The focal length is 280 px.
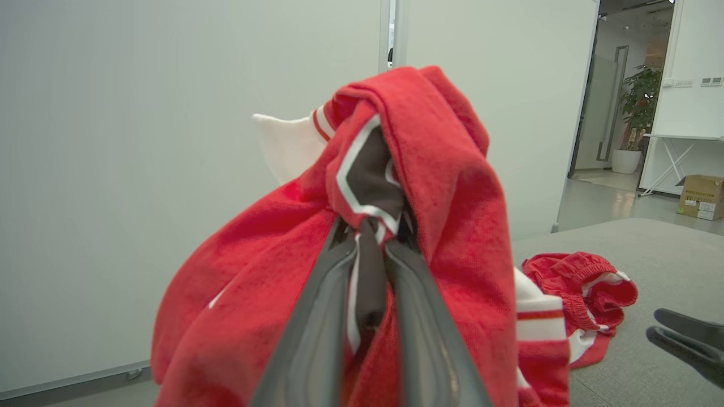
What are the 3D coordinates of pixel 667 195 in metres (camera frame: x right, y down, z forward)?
(3.626, -0.244, 3.081)

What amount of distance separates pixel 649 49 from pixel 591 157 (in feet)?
5.301

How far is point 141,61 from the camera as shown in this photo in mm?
557

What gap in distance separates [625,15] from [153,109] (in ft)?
17.790

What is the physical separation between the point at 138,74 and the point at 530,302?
2.578ft

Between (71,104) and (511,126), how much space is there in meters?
1.271

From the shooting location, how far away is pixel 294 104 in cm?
71.8

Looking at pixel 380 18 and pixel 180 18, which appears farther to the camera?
pixel 380 18

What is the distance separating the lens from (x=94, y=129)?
55.9 centimetres

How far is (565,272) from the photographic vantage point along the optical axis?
0.481m

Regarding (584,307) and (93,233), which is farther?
(93,233)

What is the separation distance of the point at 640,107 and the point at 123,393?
18.341ft

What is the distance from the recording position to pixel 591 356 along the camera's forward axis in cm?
39.8

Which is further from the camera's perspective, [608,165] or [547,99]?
[608,165]

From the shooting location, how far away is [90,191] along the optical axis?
584mm

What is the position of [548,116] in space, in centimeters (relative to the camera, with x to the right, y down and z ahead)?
(75.8, -40.4, 109.9)

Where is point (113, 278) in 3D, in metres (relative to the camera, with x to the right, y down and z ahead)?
(-0.606, 0.153, 0.644)

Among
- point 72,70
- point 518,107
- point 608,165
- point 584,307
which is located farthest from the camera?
point 608,165

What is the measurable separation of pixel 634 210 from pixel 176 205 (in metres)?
3.711

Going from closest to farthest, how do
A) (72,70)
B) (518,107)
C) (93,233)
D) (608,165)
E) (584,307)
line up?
(584,307), (72,70), (93,233), (518,107), (608,165)

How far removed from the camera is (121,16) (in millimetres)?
520

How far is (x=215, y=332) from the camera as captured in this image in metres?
0.091

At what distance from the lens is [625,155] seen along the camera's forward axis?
3.778 meters
